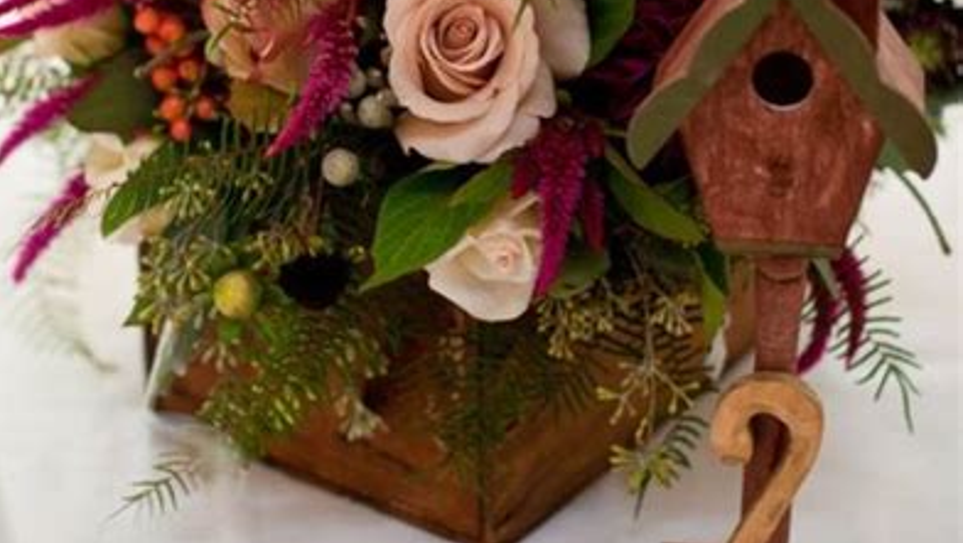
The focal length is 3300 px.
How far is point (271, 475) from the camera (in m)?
1.237
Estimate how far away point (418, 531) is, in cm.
119.8
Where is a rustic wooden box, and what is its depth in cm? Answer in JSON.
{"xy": [431, 472], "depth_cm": 118.0}
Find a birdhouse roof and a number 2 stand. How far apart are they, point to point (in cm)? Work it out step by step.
Birdhouse roof: at (829, 25), depth ≈ 100.9 cm
Number 2 stand: at (777, 207), depth ≈ 105.0 cm
Gap in the image plane ≈ 5.8 cm
Depth gap = 105.0 − 100.9 = 4.1 cm
Total distance = √(gap in the image plane² + depth gap²) = √(5.8² + 4.1²) = 7.1 cm
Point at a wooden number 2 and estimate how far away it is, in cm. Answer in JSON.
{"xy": [767, 502], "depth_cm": 109.8}
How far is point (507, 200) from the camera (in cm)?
110.8
